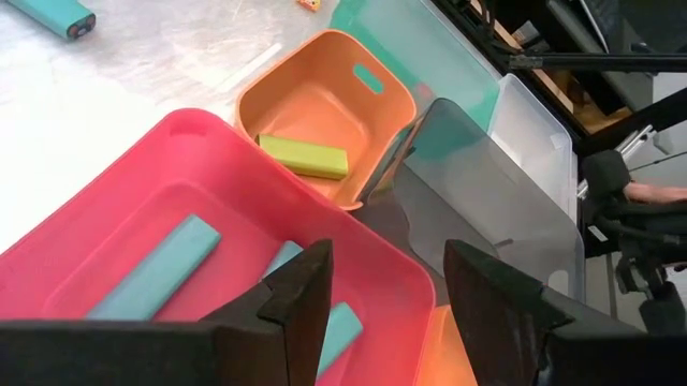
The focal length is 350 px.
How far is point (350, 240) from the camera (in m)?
0.22
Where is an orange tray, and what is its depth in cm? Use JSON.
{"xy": [330, 101], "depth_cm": 33.2}
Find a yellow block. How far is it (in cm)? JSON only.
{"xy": [311, 160], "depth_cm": 27.1}
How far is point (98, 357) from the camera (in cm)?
3.6
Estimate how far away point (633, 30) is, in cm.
116.7
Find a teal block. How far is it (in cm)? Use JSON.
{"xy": [136, 299], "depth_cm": 17.8}
